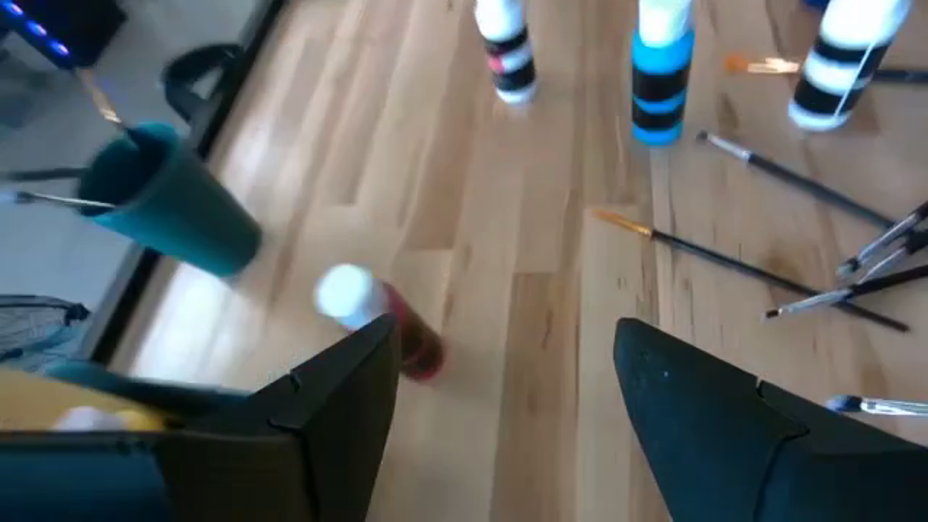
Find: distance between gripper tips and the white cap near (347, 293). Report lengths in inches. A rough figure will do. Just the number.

5

